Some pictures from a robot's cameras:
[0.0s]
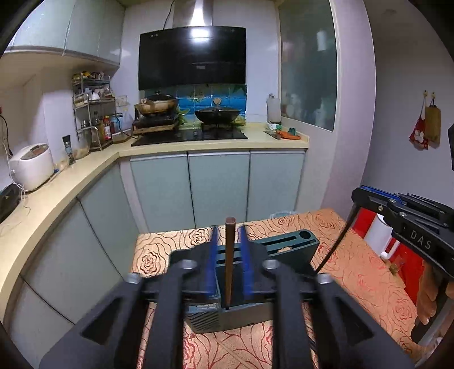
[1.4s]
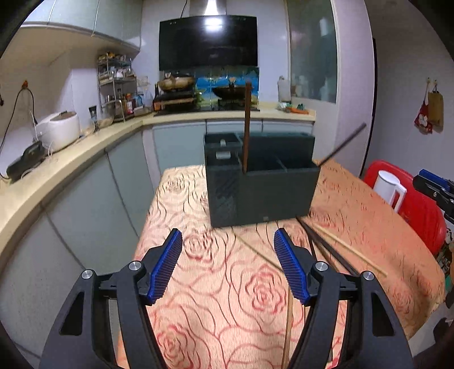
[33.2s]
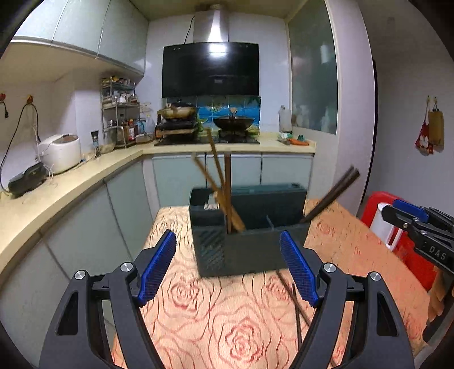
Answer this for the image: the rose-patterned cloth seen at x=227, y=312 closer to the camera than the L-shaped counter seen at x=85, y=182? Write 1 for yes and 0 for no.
1

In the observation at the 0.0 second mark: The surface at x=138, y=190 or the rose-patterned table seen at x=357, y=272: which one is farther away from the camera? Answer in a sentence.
Of the surface at x=138, y=190 and the rose-patterned table seen at x=357, y=272, the one sitting further away is the surface at x=138, y=190.

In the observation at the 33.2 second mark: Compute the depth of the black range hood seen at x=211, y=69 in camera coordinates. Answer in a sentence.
The camera is separated from the black range hood seen at x=211, y=69 by 48.7 inches.

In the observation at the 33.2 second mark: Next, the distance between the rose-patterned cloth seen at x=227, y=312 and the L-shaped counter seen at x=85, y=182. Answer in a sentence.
Going straight from the rose-patterned cloth seen at x=227, y=312 to the L-shaped counter seen at x=85, y=182 covers 26.0 inches.

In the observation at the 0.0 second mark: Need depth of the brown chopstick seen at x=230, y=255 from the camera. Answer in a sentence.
The brown chopstick seen at x=230, y=255 is at a depth of 4.6 inches.

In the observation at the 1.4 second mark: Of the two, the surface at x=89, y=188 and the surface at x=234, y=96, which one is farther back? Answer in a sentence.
From the camera's viewpoint, the farther of the surface at x=89, y=188 and the surface at x=234, y=96 is the surface at x=234, y=96.

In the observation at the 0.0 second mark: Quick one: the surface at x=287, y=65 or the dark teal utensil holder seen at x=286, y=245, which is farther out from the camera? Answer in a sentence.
Comparing the dark teal utensil holder seen at x=286, y=245 with the surface at x=287, y=65, the object at greater depth is the surface at x=287, y=65.

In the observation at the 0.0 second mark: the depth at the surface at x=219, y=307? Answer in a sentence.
The surface at x=219, y=307 appears at a camera distance of 7.0 inches.

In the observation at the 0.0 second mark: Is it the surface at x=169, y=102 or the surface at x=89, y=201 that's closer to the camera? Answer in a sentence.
Of the surface at x=89, y=201 and the surface at x=169, y=102, the one nearer the lens is the surface at x=89, y=201.

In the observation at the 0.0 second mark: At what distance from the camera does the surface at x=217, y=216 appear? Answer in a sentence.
Along the camera's viewing axis, the surface at x=217, y=216 is 47.5 inches out.

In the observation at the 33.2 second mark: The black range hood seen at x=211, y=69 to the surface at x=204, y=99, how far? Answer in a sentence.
The distance of the black range hood seen at x=211, y=69 from the surface at x=204, y=99 is about 11.6 inches.

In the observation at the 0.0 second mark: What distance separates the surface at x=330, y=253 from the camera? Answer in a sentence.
The camera sees the surface at x=330, y=253 at a depth of 8.6 inches.

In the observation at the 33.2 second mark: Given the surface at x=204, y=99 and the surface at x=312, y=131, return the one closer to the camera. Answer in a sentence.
Of the surface at x=204, y=99 and the surface at x=312, y=131, the one in front from the camera's view is the surface at x=312, y=131.

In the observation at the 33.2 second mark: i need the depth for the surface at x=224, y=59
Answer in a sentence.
The surface at x=224, y=59 has a depth from the camera of 47.3 inches.

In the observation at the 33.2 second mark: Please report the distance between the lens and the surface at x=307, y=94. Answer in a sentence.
Judging by eye, the surface at x=307, y=94 is 44.2 inches from the camera.

